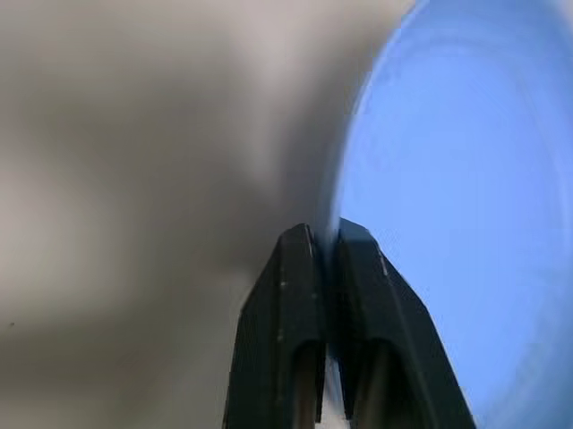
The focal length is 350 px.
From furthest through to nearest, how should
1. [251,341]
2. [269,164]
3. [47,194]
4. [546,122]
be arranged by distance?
[546,122]
[269,164]
[47,194]
[251,341]

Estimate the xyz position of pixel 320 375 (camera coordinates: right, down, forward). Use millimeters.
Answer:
(7, 30, 64)

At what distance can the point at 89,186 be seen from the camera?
0.291ft

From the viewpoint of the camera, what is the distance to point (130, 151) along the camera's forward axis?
0.314 feet

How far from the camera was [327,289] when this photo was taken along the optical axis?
0.08 metres

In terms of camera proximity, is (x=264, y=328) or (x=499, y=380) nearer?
(x=264, y=328)

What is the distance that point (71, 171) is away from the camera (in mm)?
86

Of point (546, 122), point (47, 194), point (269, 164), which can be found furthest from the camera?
point (546, 122)

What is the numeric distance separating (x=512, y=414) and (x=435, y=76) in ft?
0.51

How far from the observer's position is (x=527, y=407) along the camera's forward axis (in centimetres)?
16.4

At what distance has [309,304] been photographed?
0.06 metres

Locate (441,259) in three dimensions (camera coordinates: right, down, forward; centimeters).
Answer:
(6.4, 1.9, 14.2)

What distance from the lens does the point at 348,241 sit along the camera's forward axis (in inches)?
2.98

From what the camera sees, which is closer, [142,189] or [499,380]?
[142,189]

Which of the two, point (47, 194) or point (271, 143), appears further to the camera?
point (271, 143)

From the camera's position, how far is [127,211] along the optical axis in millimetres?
93

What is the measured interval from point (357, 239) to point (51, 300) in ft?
0.24

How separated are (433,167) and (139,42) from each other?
0.369 ft

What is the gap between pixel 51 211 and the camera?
84 millimetres

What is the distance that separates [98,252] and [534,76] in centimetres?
19.6

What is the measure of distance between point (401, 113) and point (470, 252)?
2.87 inches

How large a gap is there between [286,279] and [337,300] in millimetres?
12

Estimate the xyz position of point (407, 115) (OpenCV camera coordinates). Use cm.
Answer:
(4.6, -3.6, 12.8)
